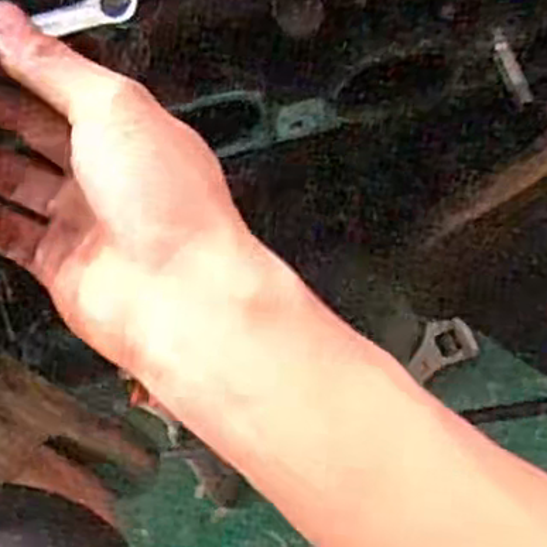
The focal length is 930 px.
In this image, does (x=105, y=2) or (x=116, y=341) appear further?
(x=105, y=2)

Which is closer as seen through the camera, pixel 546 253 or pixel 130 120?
pixel 130 120

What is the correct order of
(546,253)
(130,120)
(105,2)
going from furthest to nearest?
(546,253), (105,2), (130,120)

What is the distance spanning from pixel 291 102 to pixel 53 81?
0.450 ft

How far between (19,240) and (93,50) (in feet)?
0.259

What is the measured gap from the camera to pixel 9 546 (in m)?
0.345

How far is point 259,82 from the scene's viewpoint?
1.322 ft

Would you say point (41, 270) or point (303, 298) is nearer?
point (303, 298)

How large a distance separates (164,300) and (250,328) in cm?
2.7

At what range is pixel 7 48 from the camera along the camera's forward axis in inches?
12.20

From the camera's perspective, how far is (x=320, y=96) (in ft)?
1.381

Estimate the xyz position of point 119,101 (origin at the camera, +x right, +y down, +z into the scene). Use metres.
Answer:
(-0.049, -0.054, 0.295)

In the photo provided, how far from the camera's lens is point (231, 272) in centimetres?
27.7

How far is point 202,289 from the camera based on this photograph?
27.7cm

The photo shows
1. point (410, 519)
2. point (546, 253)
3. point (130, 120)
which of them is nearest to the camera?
point (410, 519)

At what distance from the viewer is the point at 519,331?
566mm

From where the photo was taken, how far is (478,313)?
0.571 m

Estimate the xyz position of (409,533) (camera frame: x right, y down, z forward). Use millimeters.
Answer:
(38, 73, 260)

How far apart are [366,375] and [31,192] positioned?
15.5cm

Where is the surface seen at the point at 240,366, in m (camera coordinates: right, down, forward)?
(-0.010, 0.028, 0.275)

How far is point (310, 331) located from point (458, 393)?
31.7 centimetres

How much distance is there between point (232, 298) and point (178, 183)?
4.0 centimetres

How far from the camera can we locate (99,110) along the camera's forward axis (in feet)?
0.969
